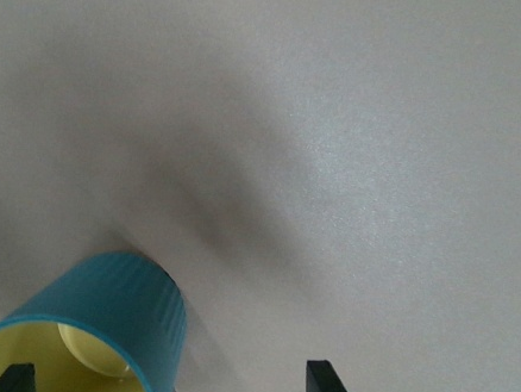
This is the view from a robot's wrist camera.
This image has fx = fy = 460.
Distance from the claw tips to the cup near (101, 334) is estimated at 2.8 centimeters.
